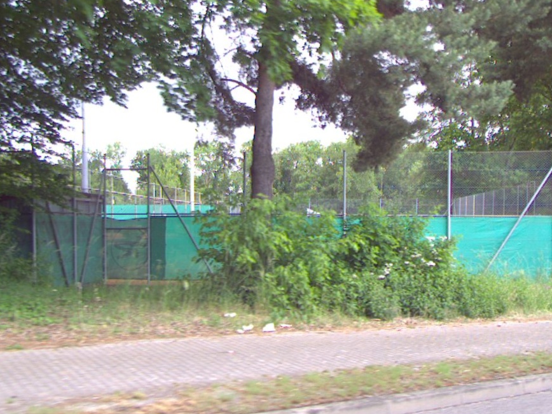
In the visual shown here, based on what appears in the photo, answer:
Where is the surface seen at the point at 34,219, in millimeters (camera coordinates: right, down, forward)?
(-6056, 297, 15317)

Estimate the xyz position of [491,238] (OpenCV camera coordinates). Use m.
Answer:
(6.32, 0.90, 18.81)

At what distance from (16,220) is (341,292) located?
28.1ft

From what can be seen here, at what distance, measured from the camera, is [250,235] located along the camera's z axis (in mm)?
11342

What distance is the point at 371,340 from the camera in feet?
28.0

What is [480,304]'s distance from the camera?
11.9m

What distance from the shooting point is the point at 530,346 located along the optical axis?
28.1 ft

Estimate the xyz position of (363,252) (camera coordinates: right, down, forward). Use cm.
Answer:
(159, 80, 1152)

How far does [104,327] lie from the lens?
8234 mm

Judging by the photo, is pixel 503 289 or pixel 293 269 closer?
pixel 293 269

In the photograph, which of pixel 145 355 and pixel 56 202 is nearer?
pixel 145 355

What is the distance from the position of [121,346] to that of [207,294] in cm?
335

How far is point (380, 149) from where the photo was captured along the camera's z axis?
43.3 ft

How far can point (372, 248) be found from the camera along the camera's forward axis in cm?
1207

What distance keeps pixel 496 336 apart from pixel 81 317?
6122 millimetres

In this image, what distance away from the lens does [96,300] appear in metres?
10.5

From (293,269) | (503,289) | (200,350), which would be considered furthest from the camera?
(503,289)

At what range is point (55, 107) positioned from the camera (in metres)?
12.5

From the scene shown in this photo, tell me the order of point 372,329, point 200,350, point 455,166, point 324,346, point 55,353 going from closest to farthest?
point 55,353, point 200,350, point 324,346, point 372,329, point 455,166

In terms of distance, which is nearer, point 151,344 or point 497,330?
point 151,344

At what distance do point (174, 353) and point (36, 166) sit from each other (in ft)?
25.1

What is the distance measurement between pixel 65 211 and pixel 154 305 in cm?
807

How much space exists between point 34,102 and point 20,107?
28cm
